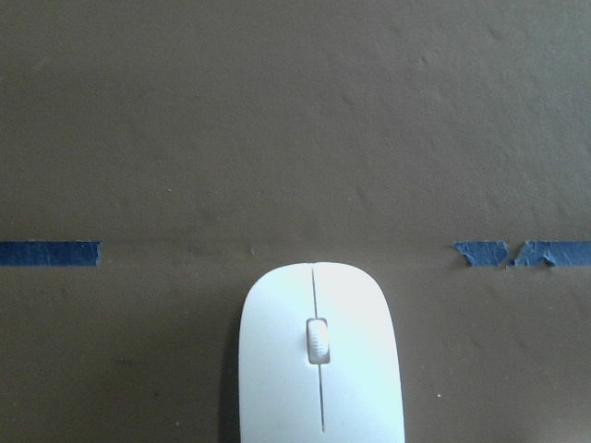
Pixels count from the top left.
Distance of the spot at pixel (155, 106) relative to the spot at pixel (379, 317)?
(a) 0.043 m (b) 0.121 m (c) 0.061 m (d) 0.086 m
b
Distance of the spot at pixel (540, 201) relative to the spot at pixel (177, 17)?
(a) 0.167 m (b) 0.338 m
a
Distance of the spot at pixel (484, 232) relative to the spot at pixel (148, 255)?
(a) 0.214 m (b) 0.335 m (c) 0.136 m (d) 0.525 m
c
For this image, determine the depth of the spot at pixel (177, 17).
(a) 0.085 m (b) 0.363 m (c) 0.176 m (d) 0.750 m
c
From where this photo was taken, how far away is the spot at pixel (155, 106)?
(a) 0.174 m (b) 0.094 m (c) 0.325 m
a
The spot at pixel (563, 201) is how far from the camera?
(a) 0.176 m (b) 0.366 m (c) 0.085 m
a
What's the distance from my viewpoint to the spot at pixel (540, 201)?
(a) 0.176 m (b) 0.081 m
a
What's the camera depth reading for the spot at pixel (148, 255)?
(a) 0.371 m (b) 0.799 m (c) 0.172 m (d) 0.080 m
c
